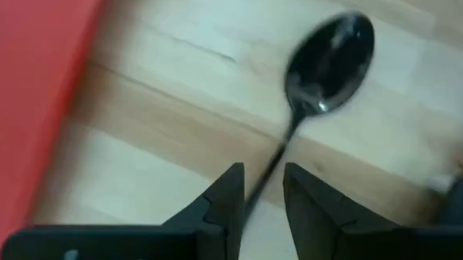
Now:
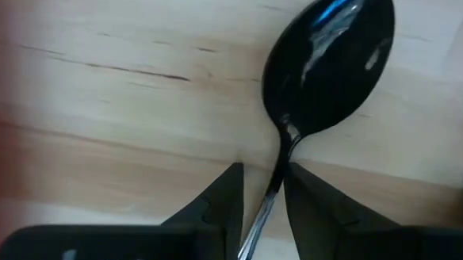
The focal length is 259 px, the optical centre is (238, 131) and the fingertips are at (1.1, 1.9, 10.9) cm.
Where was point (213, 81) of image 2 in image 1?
[252, 65]
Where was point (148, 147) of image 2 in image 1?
[195, 104]
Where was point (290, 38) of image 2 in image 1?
[306, 49]
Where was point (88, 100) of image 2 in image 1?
[164, 61]
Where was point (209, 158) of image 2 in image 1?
[237, 120]
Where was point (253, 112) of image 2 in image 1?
[276, 91]
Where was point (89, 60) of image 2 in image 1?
[174, 36]
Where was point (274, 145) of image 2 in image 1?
[285, 120]
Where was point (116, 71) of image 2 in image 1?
[189, 46]
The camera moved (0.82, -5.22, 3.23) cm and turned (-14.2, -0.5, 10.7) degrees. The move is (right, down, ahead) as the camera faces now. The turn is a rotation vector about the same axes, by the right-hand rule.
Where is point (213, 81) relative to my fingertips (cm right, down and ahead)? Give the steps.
Same point in image 1: (252, 65)
Lens distortion: small
With the camera's turn undone = (252, 65) rotated by (14.2, 0.5, -10.7) degrees = (236, -11)
Shift in y = -11 - 81 = -92 px
Pixels from centre = -11 - 131 = -142 px
Depth = (focal length · move down - pixels from centre · move ahead) / shift = (259 · (-5.22) - (-142) · 3.23) / (-92) = (-1351.98 - (-458.66)) / (-92) = -893.32 / (-92) = 9.7 cm
Right of the camera = (x - centre x) · depth / focal length = (213 - 238) · 9.7 / 259 = -0.9 cm
Down from the camera = (y - centre y) · depth / focal length = (81 - 131) · 9.7 / 259 = -1.9 cm
From the fingertips = (right, down, depth) - fingertips = (-0.9, -1.9, 9.7) - (1.1, 1.9, 10.9) = (-2.0, -3.8, -1.2) cm
Between the fingers? no
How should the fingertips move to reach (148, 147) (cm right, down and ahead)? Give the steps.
Same point in image 1: (195, 104)
Lens distortion: small
With the camera's turn undone = (195, 104) rotated by (14.2, 0.5, -10.7) degrees = (184, 45)
Shift in y = 45 - 147 = -102 px
Pixels from centre = 45 - 131 = -86 px
Depth = (focal length · move down - pixels from centre · move ahead) / shift = (259 · (-5.22) - (-86) · 3.23) / (-102) = (-1351.98 - (-277.78)) / (-102) = -1074.2 / (-102) = 10.5 cm
Right of the camera = (x - centre x) · depth / focal length = (148 - 238) · 10.5 / 259 = -3.6 cm
Down from the camera = (y - centre y) · depth / focal length = (147 - 131) · 10.5 / 259 = 0.6 cm
From the fingertips = (right, down, depth) - fingertips = (-3.6, 0.6, 10.5) - (1.1, 1.9, 10.9) = (-4.7, -1.3, -0.4) cm
Between the fingers? maybe
